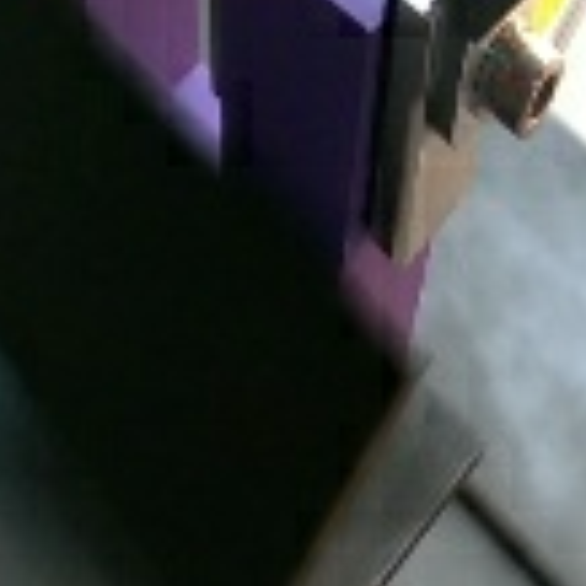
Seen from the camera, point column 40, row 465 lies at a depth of 139 mm.
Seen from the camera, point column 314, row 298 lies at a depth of 135 mm.
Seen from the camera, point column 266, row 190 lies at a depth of 142 mm.
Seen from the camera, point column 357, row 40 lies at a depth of 112 mm.
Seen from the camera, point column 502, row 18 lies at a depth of 106 mm.
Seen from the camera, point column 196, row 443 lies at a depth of 140 mm.
